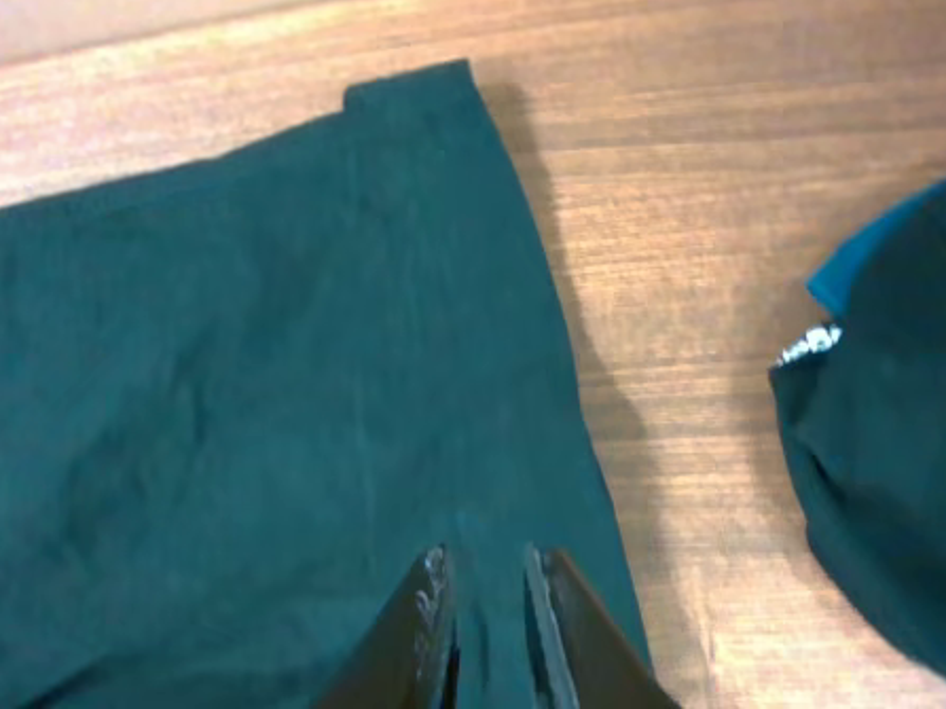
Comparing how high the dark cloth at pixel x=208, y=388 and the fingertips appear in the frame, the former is higher.
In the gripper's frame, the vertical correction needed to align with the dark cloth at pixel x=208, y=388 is 68 millimeters down.
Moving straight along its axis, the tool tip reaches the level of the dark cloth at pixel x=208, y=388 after 172 millimeters.
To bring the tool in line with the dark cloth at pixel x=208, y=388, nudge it left.
